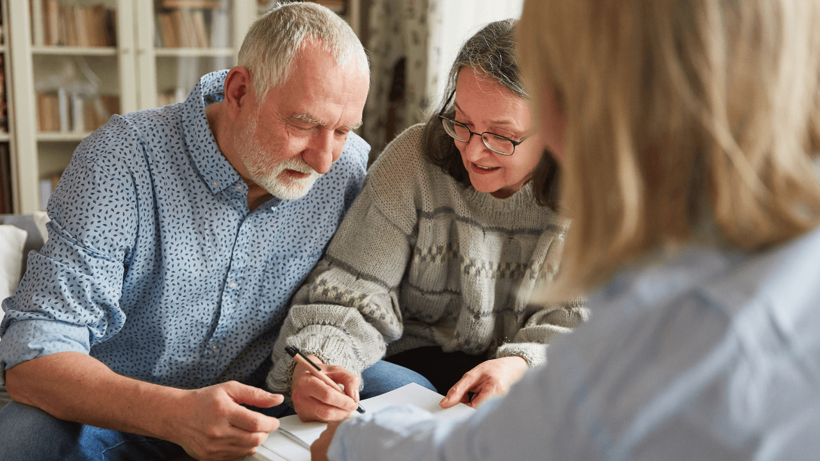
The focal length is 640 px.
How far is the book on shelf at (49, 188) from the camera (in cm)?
328.5
